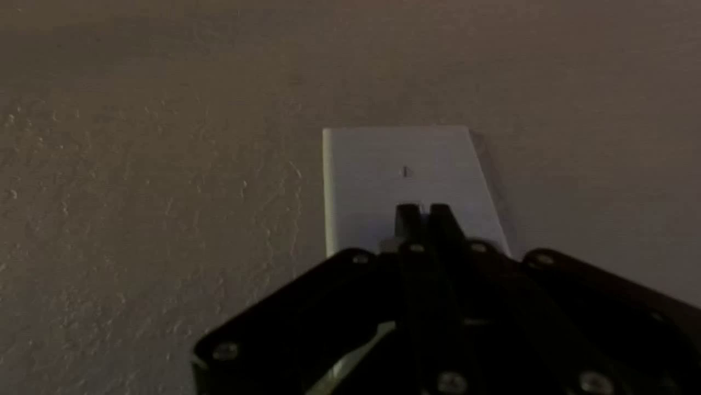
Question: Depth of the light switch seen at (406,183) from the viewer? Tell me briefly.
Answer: About 7.9 inches.

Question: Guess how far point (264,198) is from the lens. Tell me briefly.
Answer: About 7.6 inches.

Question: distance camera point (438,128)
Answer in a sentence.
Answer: I'd estimate 8.7 inches.

